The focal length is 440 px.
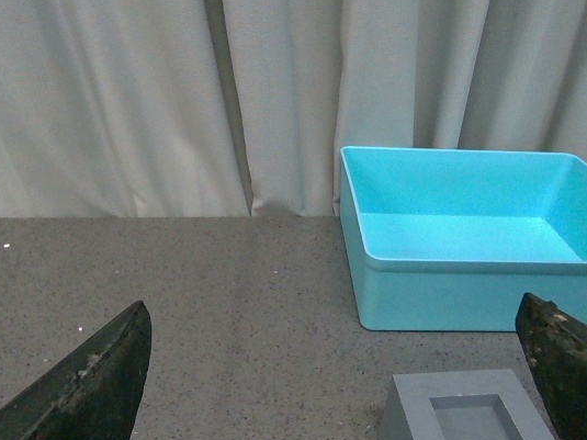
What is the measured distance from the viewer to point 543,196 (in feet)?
2.049

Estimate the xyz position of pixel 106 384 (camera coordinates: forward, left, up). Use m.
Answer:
(0.076, 0.033, -0.029)

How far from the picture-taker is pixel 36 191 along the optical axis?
1.909 feet

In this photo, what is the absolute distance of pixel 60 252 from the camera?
53.8 cm

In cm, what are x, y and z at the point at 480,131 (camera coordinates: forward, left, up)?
(60.1, -25.4, 12.1)

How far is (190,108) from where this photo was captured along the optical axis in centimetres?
53.5

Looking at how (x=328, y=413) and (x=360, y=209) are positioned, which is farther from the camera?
(x=360, y=209)

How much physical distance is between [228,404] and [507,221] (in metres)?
0.475

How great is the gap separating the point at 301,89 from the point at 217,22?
122mm

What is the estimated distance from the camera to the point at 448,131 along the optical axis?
574mm

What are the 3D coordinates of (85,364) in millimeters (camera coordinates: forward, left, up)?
(74, 36, -25)

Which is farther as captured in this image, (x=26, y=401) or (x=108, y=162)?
(x=108, y=162)

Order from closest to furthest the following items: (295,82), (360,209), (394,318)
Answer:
(394,318), (295,82), (360,209)

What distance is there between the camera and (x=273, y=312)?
0.465 meters

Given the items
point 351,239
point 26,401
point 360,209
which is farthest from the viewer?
point 360,209

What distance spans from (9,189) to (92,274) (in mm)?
198

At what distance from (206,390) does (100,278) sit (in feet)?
0.685

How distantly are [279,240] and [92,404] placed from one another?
503 mm

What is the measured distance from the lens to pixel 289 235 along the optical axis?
585mm

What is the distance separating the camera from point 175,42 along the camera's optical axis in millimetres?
489

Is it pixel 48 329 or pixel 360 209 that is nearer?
pixel 48 329

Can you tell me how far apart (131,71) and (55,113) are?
108 mm

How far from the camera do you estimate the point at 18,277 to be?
0.499 m
